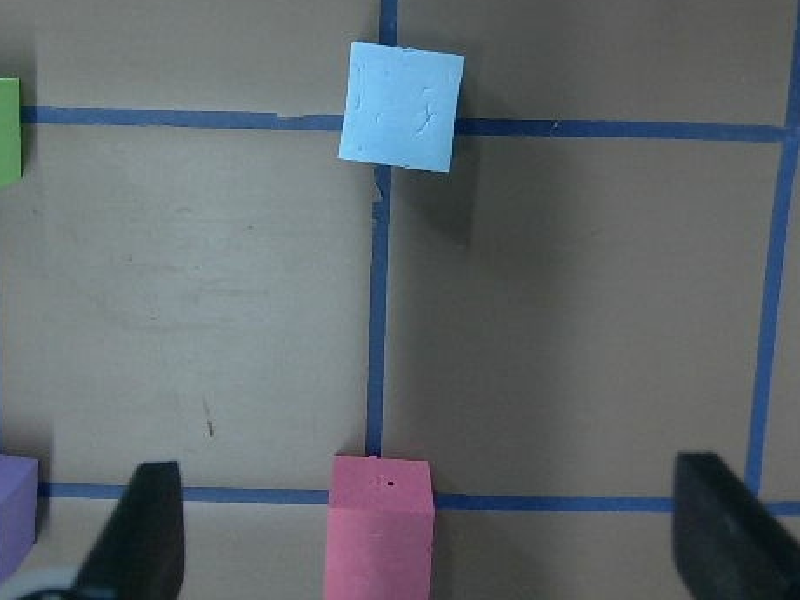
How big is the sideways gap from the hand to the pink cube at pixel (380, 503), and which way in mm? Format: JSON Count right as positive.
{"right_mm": -3}

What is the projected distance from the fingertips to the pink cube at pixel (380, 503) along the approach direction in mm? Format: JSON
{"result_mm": 279}

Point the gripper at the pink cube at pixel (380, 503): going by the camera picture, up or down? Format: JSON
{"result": "down"}

